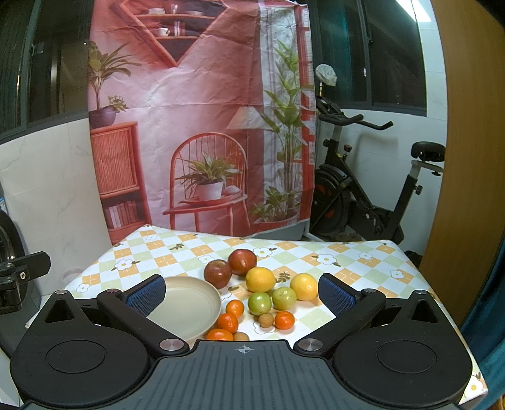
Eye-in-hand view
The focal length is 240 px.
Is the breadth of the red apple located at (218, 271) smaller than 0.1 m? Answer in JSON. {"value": true}
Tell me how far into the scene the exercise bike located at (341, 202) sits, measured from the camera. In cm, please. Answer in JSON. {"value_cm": 142.7}
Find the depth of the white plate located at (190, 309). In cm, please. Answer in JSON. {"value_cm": 44.2}
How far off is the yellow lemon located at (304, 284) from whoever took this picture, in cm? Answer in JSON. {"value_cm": 44.4}
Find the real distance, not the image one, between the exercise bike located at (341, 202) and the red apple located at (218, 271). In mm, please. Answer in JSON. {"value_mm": 1190}
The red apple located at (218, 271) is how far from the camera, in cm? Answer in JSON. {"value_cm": 48.3}
